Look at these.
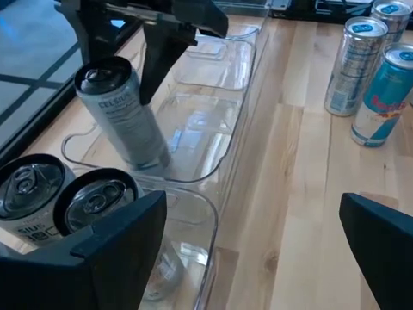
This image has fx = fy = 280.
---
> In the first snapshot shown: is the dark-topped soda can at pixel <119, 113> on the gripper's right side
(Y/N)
N
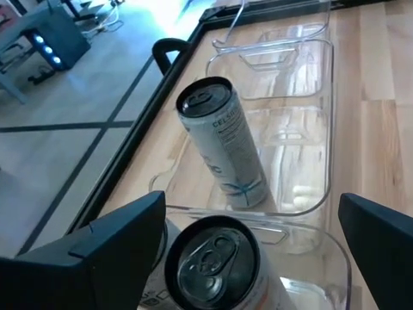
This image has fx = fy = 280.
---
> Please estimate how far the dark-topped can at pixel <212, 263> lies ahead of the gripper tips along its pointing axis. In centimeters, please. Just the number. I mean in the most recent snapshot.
2.7
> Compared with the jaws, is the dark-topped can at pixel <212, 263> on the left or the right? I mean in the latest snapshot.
left
